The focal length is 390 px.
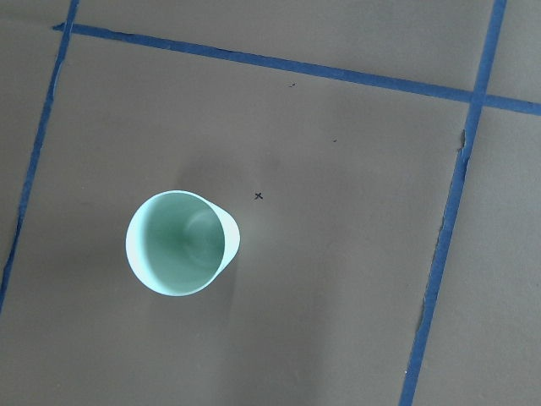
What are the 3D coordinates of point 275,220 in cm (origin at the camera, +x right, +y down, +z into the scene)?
(0.4, 1.7, 35.6)

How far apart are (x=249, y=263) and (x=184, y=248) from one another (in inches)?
2.43

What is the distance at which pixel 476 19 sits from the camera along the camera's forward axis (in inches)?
13.24

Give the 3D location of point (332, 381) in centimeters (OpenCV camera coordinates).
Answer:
(5.3, 15.7, 34.2)

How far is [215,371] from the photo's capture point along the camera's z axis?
0.358m

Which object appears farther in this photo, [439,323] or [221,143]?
[221,143]

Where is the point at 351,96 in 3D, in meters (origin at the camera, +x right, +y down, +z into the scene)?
(0.071, -0.095, 0.351)

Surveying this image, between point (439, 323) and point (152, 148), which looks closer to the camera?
point (439, 323)

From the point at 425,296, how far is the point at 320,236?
4.00 inches

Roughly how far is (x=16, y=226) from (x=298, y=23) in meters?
0.345

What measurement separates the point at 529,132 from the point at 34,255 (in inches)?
18.61

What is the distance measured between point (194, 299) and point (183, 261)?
4.1 cm

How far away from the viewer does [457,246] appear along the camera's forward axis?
0.331 metres

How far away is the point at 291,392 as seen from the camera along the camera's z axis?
347 mm

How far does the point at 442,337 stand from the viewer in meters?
0.329

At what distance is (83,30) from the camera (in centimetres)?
39.6

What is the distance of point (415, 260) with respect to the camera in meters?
0.335

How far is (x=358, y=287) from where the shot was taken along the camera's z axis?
1.122ft

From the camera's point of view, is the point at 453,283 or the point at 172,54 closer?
the point at 453,283

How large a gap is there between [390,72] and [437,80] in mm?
41

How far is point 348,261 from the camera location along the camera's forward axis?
1.130ft
